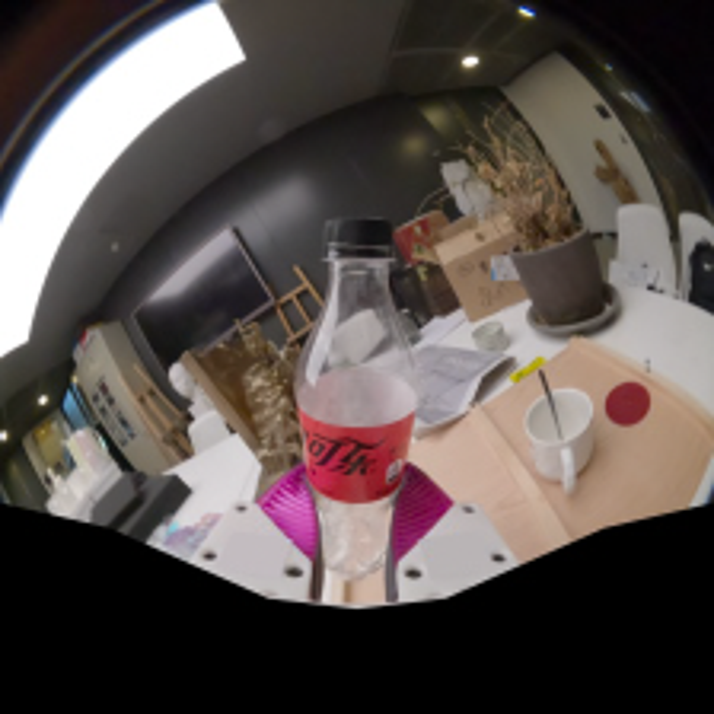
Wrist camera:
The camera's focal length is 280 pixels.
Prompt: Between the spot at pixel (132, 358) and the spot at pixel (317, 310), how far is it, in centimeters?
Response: Best guess: 226.6 cm.

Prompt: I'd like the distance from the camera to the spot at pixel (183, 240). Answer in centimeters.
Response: Somewhere near 223.8 cm.

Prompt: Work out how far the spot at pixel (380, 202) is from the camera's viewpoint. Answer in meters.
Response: That's 2.289 m.

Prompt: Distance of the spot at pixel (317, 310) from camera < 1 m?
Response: no

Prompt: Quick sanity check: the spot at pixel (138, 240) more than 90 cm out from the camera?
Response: yes

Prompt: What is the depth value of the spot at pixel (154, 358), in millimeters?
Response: The depth is 2513 mm.

